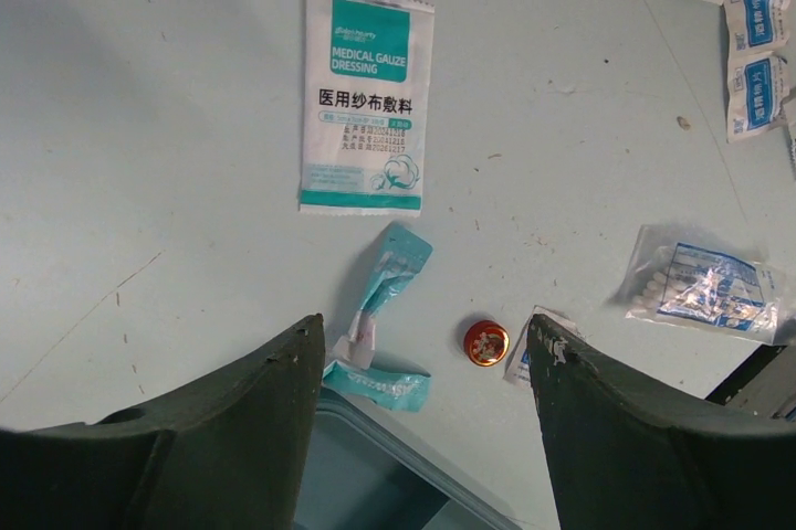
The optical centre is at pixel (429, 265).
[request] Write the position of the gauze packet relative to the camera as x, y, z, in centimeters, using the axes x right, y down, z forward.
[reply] (-2.9, -7.5, 22.4)
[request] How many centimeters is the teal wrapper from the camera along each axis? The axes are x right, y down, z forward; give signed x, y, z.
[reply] (-2.1, 0.6, 24.1)
